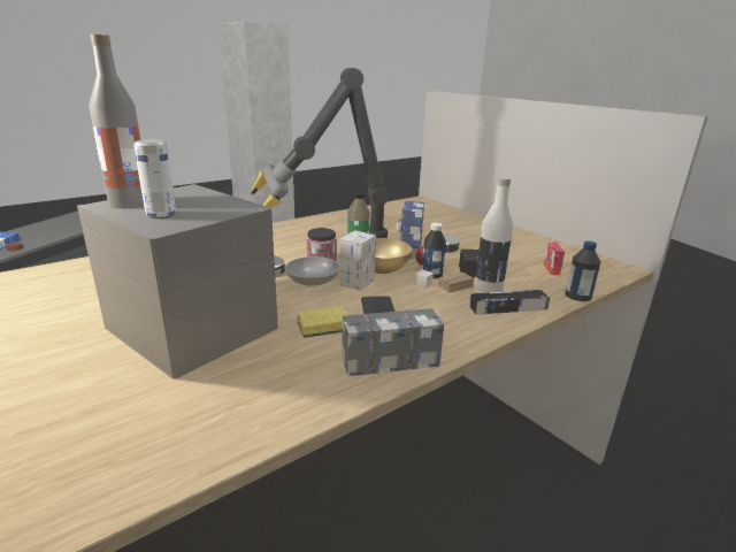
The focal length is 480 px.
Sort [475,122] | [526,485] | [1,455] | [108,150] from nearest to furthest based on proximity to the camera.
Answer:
[1,455], [108,150], [526,485], [475,122]

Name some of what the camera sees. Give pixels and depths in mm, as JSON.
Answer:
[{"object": "box", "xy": [391, 342], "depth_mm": 901}, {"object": "sponge", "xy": [321, 321], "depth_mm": 1045}]

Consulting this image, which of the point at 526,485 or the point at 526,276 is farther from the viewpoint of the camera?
the point at 526,485

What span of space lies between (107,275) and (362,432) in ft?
3.921

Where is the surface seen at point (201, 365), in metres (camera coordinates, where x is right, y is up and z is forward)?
(-0.322, -0.172, 0.928)

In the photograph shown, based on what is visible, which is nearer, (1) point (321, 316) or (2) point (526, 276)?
(1) point (321, 316)

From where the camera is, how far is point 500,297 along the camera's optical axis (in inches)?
45.78

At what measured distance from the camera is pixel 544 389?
1.854m

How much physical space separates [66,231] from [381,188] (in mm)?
1124

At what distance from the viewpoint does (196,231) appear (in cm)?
83.5

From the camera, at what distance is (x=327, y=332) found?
3.433 ft

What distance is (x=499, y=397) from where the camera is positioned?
2.054 meters

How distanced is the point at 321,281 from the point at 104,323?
50.0cm

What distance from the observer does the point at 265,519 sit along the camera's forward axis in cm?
148.9

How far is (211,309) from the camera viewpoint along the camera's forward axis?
908 mm

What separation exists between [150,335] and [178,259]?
0.177m

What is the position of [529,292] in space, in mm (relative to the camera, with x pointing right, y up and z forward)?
(401, -41, 1191)

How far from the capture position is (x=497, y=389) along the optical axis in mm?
2054
